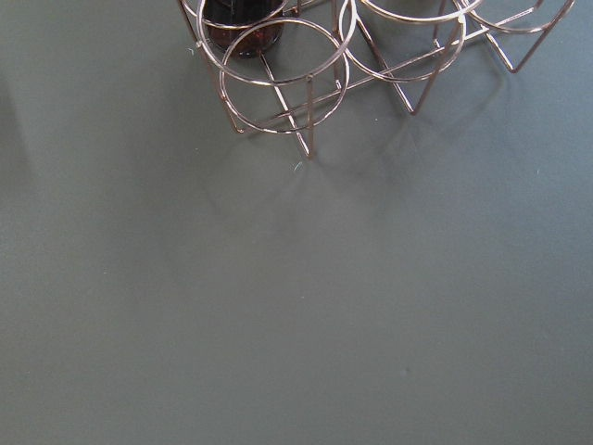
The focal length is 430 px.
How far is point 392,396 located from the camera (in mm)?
300

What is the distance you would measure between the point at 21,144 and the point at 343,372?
0.317 m

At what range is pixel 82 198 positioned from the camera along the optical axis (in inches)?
13.53

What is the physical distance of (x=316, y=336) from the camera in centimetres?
31.2

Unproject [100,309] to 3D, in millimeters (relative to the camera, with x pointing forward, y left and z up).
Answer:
(323, 147, -63)

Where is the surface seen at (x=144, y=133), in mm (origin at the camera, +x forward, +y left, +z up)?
(354, 126, 75)

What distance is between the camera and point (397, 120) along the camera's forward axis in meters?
0.347

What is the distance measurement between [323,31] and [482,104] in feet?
0.468

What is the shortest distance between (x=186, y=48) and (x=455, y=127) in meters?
0.234

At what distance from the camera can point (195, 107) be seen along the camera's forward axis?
1.173ft

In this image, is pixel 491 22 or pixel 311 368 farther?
pixel 491 22

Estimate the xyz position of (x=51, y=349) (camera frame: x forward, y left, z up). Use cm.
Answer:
(31.8, 18.2, -9.2)

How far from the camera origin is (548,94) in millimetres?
345

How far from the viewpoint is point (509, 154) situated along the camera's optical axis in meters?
0.335

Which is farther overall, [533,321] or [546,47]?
[546,47]

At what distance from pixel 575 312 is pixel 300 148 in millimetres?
235

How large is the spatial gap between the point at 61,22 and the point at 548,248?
447 millimetres

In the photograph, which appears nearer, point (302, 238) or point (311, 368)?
point (311, 368)

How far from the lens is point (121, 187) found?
344 mm

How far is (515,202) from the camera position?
1.071 feet

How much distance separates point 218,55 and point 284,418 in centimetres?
29.3
